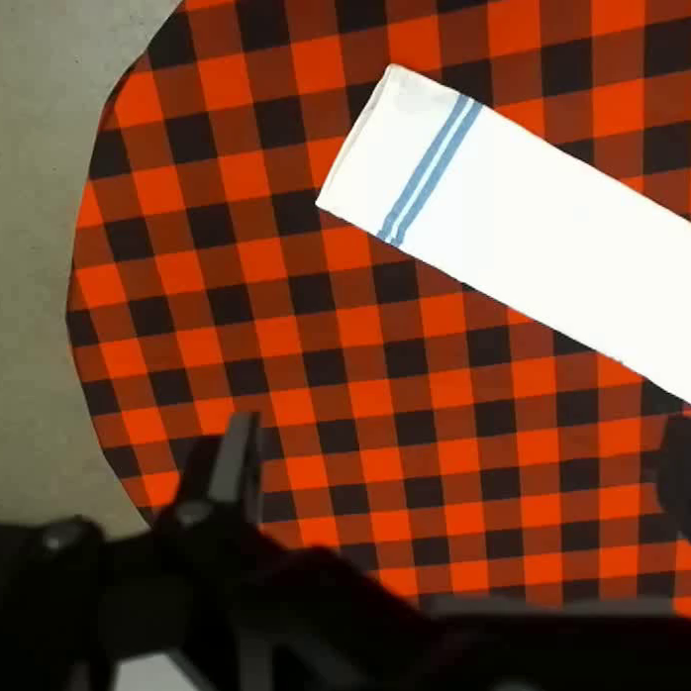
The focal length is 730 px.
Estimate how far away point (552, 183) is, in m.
0.627
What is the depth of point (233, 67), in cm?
61.2
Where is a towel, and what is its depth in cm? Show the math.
Location: (453, 184)
Edge pixels: (616, 358), (689, 222)
Span in the image = √((689 - 616)² + (358 - 222)²) = 154 px
Real span ≈ 13.8 cm
Distance from the camera = focal length · real span / span in the image = 730 · 13.8 / 154 = 65.4 cm
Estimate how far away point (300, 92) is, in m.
0.616
